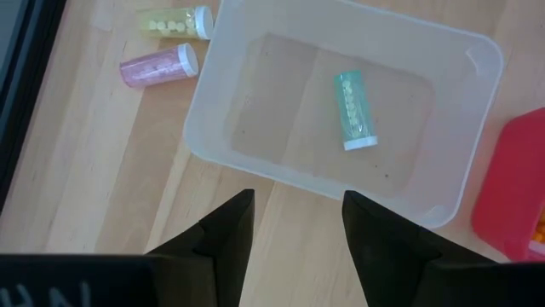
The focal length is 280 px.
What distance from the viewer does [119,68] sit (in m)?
0.255

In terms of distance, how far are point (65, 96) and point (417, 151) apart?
326 mm

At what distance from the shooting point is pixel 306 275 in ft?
0.799

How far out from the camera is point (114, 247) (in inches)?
9.97

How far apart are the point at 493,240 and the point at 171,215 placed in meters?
0.266

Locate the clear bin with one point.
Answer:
(477,112)

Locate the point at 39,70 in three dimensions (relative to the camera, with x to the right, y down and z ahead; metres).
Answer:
(-0.219, -0.080, 0.254)

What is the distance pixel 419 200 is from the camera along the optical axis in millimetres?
238

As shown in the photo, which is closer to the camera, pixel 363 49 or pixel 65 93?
pixel 363 49

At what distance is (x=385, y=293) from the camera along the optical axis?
0.073 m

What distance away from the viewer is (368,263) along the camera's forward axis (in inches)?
3.25

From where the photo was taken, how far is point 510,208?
0.199m

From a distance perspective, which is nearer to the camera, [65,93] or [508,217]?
[508,217]

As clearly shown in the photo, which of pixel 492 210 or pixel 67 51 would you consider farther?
pixel 67 51

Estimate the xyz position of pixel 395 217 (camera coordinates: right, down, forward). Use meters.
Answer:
(0.035, 0.018, 0.079)

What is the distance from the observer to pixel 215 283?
0.063m

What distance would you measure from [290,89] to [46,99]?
23.1 centimetres

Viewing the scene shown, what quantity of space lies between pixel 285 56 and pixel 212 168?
0.120 metres
